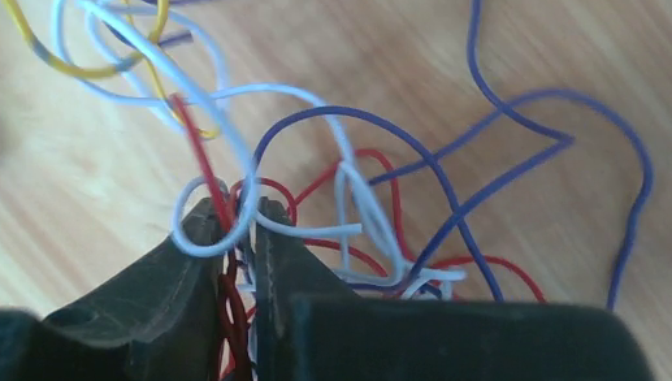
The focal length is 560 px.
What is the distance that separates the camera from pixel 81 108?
18.1 centimetres

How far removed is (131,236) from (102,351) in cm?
16.8

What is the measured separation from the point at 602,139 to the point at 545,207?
2.2 cm

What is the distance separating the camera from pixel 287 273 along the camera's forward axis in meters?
0.094

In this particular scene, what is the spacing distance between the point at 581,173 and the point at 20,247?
0.678ft

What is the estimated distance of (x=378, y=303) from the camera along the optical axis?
0.036 meters

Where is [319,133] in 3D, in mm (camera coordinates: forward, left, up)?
(163, 5, 17)

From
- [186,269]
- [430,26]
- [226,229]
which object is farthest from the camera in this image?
[430,26]

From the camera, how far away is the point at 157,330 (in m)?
0.065

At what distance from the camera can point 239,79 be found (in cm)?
16.2

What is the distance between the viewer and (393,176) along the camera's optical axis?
0.161 metres

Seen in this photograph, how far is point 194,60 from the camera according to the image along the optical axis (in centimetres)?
16.5

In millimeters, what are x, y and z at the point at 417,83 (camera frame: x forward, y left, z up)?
(150, -21, 28)

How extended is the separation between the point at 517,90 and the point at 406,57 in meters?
0.028

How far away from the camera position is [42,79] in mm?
180

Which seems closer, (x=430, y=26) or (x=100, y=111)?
(x=430, y=26)

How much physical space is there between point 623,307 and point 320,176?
88 millimetres

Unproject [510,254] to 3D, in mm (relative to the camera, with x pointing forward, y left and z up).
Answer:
(164, -47, -17)

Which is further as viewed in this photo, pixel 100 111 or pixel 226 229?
pixel 100 111

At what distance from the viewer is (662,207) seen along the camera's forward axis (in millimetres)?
149

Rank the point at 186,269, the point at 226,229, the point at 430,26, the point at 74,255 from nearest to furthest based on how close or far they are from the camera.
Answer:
1. the point at 186,269
2. the point at 226,229
3. the point at 430,26
4. the point at 74,255

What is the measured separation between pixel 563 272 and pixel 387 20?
0.273 ft

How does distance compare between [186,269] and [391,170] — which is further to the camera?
[391,170]
